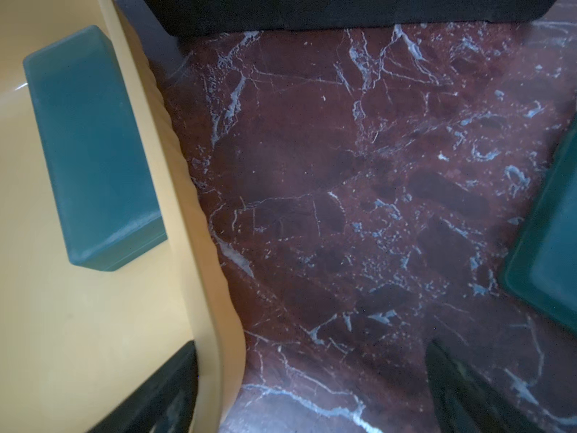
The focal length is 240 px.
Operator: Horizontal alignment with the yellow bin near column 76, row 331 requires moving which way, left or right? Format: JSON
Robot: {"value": "left"}
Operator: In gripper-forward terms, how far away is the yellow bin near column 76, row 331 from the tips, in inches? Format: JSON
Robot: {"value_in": 2.0}
